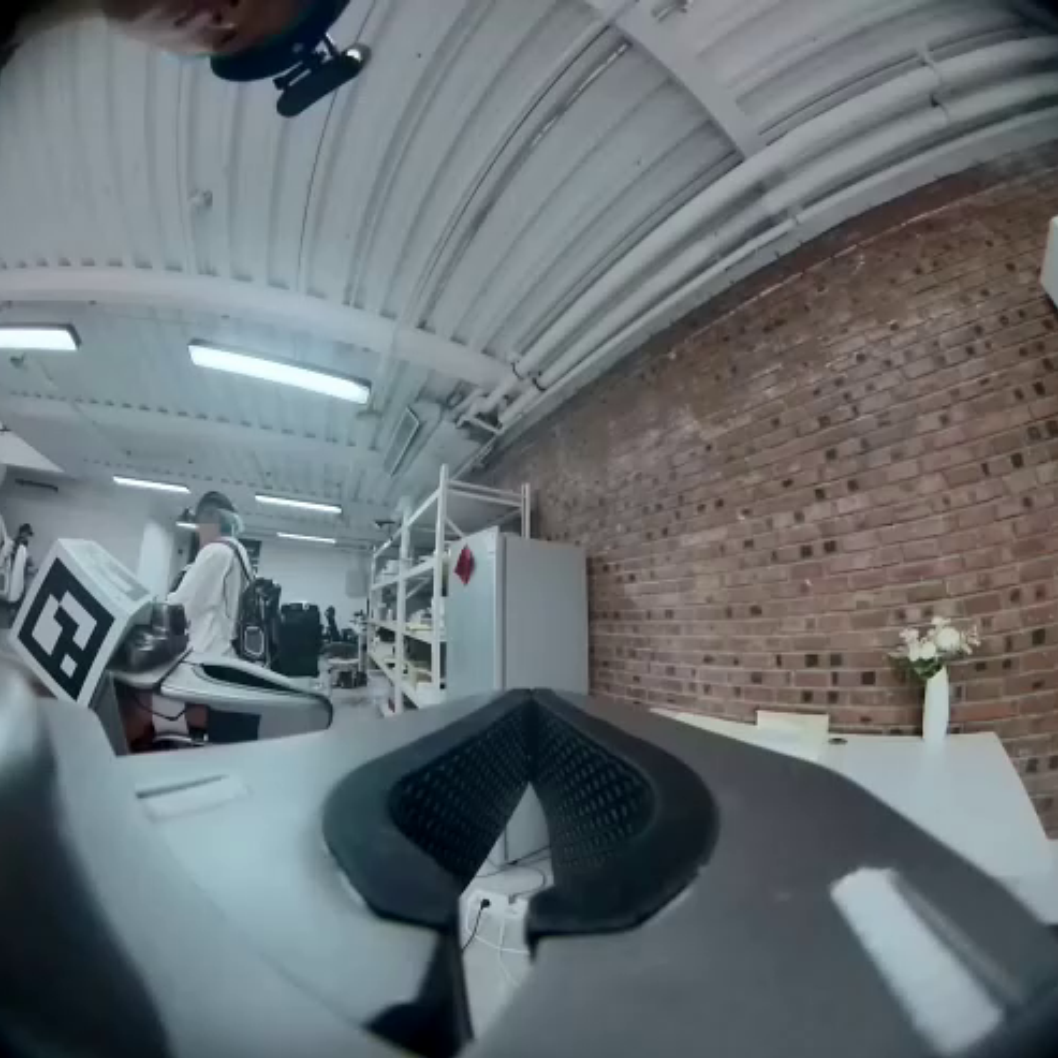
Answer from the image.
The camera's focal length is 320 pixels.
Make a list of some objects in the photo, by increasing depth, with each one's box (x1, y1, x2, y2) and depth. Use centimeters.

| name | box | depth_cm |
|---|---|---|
| white cabinet | [446, 530, 588, 697] | 136.1 |
| white metal shelving rack | [367, 466, 530, 712] | 239.2 |

